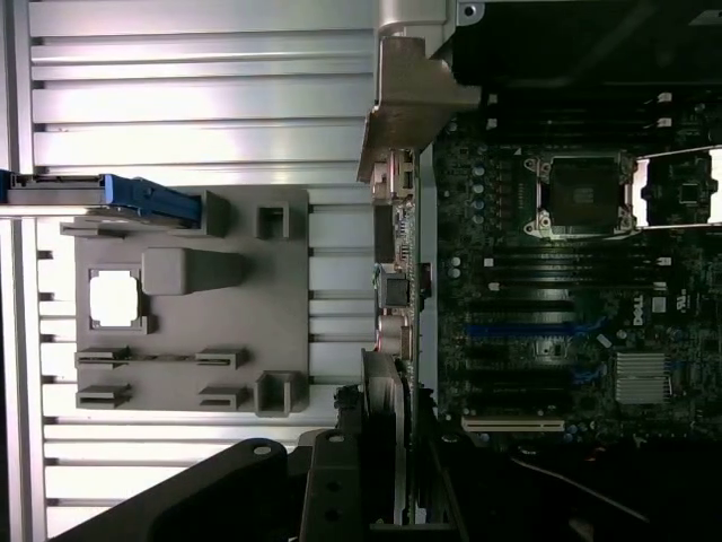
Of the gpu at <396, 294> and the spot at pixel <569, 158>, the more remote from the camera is the spot at pixel <569, 158>.
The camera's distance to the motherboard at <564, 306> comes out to 384mm.
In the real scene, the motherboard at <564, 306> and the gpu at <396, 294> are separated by 292mm, point to point.
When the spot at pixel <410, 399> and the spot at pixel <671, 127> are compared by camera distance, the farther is the spot at pixel <671, 127>.
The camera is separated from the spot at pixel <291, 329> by 408mm.
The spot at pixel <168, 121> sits 410mm from the camera.
